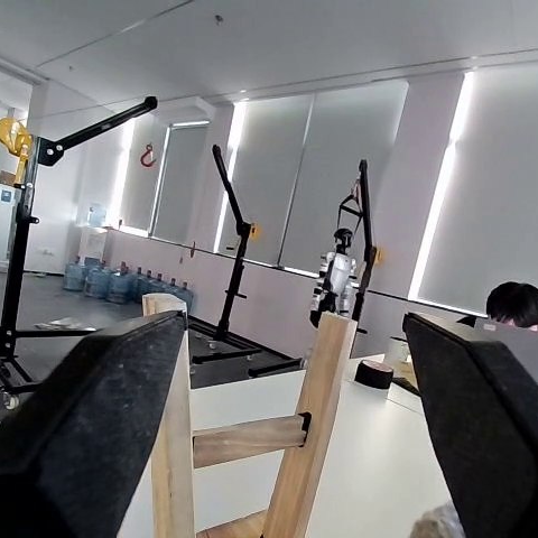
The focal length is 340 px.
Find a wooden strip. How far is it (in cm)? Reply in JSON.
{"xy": [247, 439], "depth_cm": 22.4}
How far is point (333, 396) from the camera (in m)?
0.25
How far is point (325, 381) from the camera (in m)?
0.25
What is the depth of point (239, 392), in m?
0.60
